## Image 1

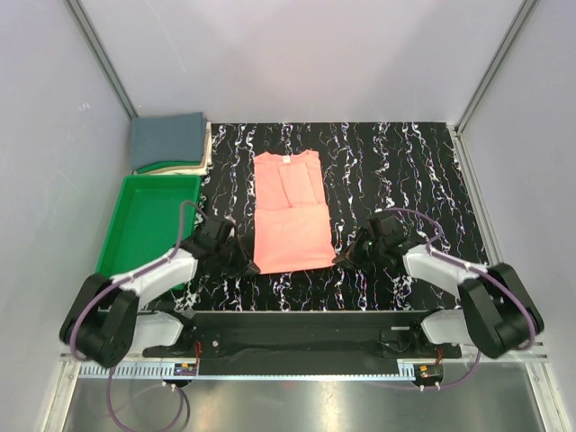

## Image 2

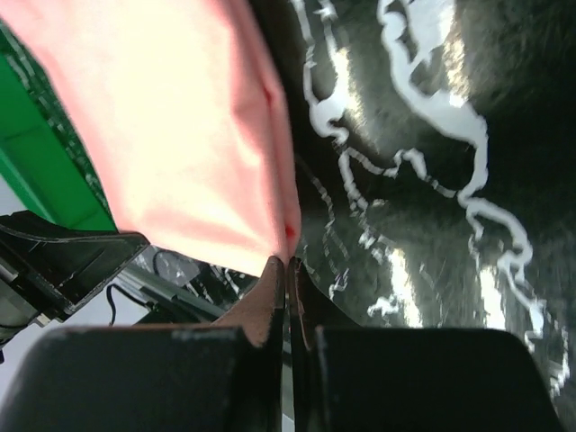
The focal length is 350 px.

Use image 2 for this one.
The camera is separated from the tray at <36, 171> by 421 millimeters.
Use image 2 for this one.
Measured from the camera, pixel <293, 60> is 133 millimeters away.
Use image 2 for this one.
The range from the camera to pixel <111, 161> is 278 millimeters.
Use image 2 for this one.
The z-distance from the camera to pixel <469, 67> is 95 millimeters.
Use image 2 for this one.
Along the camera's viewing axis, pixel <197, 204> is 226 millimeters out.
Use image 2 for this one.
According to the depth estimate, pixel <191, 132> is 192 millimeters from the camera.
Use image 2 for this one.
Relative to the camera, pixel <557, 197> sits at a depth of 98 millimeters.
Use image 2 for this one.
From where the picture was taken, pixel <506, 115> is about 95 millimeters away.
